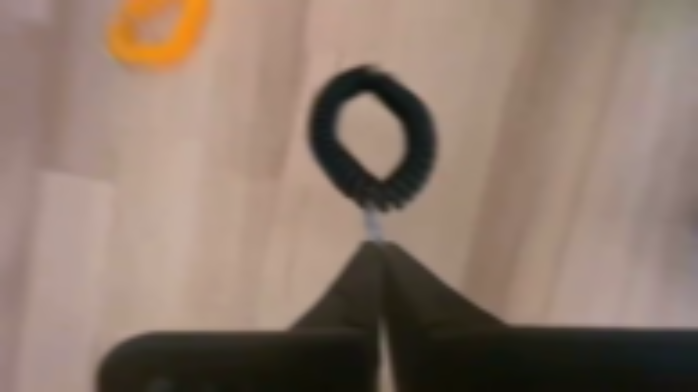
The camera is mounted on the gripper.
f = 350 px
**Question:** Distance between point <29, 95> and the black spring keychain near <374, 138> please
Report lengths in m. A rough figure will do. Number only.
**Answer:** 0.19

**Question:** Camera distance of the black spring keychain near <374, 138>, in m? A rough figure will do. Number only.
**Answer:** 0.19

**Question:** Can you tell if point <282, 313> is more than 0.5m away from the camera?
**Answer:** nope

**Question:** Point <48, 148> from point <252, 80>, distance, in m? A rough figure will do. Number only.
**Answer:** 0.12

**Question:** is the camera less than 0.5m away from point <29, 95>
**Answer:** yep

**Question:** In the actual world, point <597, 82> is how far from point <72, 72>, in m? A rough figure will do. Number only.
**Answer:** 0.28

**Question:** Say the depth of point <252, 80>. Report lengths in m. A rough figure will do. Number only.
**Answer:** 0.19

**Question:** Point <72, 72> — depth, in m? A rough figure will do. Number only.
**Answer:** 0.19

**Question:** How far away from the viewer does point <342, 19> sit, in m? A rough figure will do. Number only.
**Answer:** 0.18

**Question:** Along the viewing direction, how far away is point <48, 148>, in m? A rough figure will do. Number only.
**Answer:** 0.19

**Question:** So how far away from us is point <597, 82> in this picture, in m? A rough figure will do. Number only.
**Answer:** 0.18

